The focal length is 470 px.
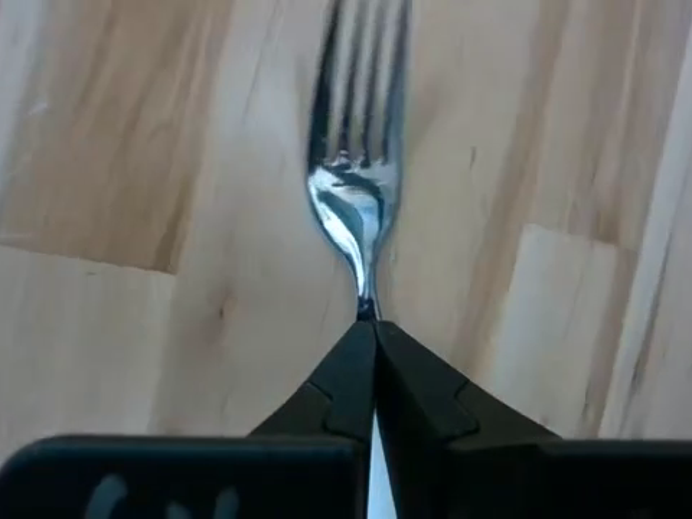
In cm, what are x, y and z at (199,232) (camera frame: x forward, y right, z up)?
(10.2, -3.2, 0.6)

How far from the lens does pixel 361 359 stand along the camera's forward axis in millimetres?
83

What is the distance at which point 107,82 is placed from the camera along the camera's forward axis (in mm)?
94

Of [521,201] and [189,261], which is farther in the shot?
[521,201]

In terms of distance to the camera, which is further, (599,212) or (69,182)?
(599,212)

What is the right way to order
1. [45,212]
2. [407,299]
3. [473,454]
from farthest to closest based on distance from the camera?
[407,299], [45,212], [473,454]

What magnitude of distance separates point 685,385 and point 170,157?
0.547 ft

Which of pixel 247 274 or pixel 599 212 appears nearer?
pixel 247 274

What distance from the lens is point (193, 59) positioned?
98 mm

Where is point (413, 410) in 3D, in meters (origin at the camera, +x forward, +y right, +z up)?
(0.071, 0.010, -0.023)

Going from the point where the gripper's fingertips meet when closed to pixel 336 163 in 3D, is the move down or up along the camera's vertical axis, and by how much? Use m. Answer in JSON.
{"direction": "up", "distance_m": 0.042}

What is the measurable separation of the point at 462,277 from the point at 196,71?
3.15 inches

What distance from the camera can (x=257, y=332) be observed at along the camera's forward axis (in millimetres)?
108

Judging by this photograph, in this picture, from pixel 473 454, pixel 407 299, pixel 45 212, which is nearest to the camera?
pixel 473 454

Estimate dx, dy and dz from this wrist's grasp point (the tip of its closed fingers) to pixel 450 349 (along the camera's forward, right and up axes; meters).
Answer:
(0.014, 0.020, -0.004)

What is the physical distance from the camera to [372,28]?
10.9cm

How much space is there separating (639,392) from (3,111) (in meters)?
0.181

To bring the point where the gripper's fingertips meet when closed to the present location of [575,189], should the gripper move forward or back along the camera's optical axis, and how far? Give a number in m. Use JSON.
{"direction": "forward", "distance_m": 0.021}

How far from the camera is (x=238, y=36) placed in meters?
0.101

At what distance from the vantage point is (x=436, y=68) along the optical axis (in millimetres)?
115

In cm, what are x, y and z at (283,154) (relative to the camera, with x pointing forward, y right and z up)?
(10.6, -1.4, 2.4)

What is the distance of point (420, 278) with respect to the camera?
119 mm

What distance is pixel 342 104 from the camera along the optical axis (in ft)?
0.355

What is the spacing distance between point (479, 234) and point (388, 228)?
0.026 metres

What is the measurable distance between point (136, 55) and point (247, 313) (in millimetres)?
59

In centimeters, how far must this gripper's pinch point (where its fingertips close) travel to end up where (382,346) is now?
2.1
